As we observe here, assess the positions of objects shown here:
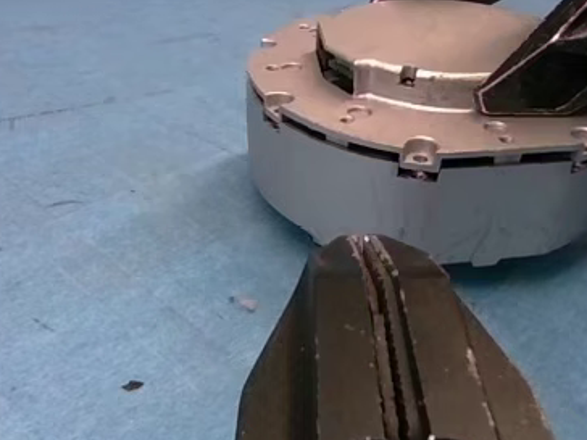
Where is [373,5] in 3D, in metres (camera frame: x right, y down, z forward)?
(0.021, -0.056, 0.164)

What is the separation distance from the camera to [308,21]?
17.1cm

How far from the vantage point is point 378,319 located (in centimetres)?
7.4

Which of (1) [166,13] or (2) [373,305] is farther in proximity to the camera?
(1) [166,13]

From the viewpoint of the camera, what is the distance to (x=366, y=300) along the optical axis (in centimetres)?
7.6

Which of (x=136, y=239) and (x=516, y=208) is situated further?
(x=136, y=239)

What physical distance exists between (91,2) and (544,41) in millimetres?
258

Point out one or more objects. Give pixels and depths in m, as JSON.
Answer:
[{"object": "motor housing", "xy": [437, 200], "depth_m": 0.126}]

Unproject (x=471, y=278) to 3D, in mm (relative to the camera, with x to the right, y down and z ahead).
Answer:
(40, 13, 142)

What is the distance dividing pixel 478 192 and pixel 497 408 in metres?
0.067

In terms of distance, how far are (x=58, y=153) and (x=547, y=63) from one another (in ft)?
0.437

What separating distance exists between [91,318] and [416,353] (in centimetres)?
8.0

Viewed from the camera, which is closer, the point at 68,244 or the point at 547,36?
the point at 547,36

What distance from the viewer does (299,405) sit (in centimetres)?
6.5

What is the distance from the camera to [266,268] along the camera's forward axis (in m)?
0.145

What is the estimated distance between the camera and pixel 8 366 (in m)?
0.116

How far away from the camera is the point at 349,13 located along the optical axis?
0.160 metres

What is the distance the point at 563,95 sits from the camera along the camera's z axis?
0.126 m
